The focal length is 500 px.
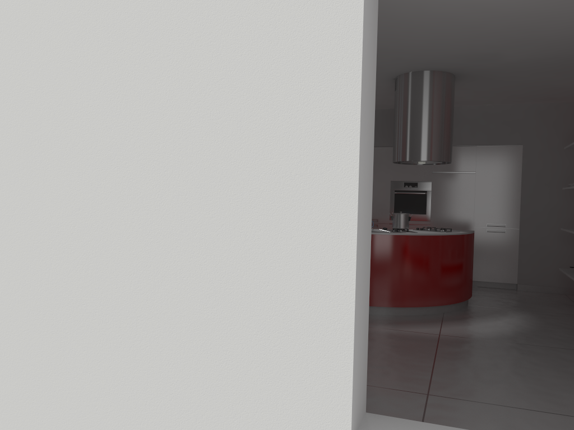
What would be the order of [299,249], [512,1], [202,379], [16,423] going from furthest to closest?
1. [512,1]
2. [16,423]
3. [202,379]
4. [299,249]

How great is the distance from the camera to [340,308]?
1883 mm

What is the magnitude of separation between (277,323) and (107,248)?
0.86 metres

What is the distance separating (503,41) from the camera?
4.24 meters

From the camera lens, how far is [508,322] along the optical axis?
5.11 metres

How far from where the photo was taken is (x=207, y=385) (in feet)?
6.84

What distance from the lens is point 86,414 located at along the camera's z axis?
2306mm

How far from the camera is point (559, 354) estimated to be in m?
4.05

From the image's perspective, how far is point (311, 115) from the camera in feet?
6.24

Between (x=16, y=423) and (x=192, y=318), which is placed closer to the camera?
(x=192, y=318)

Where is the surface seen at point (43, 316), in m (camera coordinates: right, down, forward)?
(-1.16, 0.48, 2.38)

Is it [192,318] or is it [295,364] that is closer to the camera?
[295,364]

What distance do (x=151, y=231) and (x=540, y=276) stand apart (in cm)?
628

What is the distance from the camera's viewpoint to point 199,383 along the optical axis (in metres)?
2.10

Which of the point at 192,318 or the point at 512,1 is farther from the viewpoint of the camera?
the point at 512,1

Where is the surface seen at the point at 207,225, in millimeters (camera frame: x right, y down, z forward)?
(-332, 43, 2067)

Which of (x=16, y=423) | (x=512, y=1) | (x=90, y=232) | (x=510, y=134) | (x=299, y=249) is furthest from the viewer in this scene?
(x=510, y=134)

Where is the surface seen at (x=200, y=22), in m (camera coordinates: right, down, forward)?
(-0.36, -0.79, 2.05)

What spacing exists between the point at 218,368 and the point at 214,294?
0.31 meters

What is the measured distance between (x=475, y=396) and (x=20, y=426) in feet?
8.52

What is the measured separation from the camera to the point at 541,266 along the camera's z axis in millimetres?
6860

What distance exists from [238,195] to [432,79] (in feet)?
12.8

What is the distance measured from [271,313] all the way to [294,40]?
3.52ft
